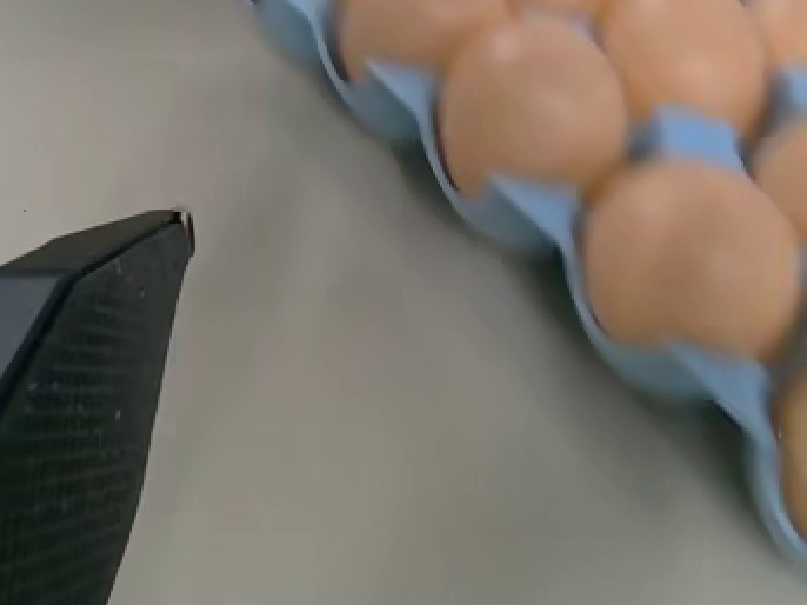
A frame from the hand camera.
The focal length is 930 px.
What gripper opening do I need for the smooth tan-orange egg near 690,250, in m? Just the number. 0.042
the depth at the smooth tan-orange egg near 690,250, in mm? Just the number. 169
